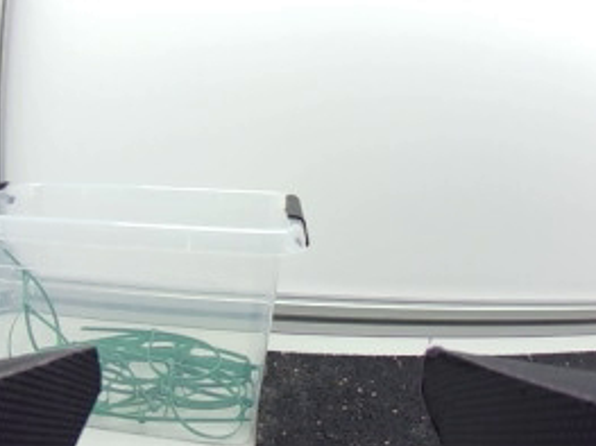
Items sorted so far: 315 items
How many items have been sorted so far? So far, 315 items have been sorted.
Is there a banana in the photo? No, there is no banana in view.
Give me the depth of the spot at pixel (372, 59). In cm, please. 59.6
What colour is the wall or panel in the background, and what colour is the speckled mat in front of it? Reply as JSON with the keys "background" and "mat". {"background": "white", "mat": "black"}
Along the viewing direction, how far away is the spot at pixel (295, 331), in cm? 60.4
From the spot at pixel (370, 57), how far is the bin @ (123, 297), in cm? 41.8
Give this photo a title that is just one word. Tangle
